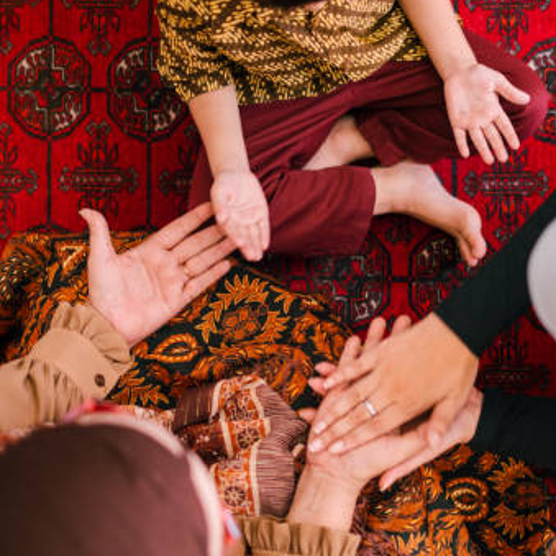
What is the depth value of the maroon pants at x=386, y=130? Give it in cm.
118.7cm
